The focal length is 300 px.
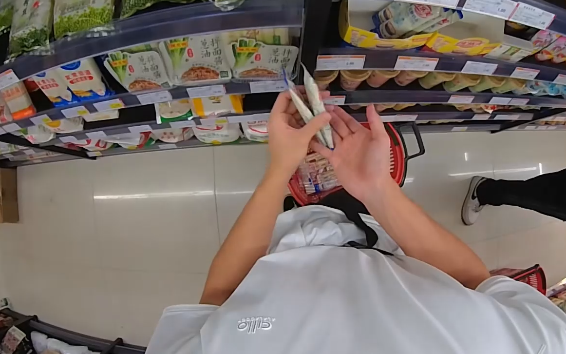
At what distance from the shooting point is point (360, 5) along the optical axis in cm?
48.9

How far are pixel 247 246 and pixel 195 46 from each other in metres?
0.397

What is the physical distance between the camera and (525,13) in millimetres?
290

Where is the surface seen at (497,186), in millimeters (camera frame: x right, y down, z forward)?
(1008, 61, 1158)

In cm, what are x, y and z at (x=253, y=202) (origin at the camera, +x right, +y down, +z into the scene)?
(-4.6, 3.9, 45.5)

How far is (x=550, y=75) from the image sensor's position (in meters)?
0.529

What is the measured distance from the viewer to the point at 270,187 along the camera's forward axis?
1.469 ft

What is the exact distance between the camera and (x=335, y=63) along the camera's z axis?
1.807 feet

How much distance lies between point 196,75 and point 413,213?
515mm

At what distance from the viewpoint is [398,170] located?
1.116 meters

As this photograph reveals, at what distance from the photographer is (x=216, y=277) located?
0.436 m

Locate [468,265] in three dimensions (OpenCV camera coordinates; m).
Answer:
(0.272, 0.140, 0.374)

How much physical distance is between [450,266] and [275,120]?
0.340 meters

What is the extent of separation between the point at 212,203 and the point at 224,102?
66.2cm

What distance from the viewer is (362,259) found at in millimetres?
377

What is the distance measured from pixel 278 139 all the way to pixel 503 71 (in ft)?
1.869

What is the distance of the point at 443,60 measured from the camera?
1.738 feet
